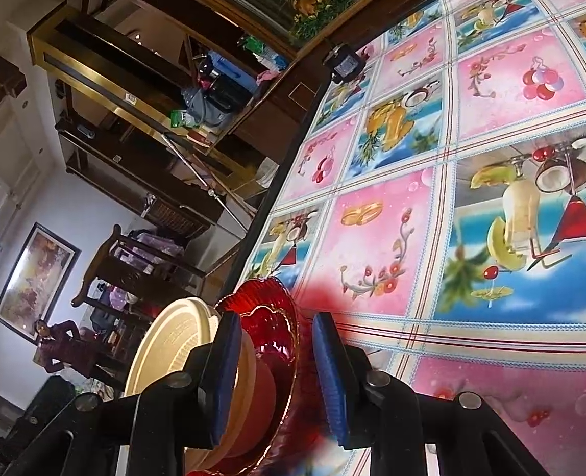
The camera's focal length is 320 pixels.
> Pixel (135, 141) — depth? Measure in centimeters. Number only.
367
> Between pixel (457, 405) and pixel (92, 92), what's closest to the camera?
pixel (457, 405)
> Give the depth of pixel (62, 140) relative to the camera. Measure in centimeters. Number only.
329
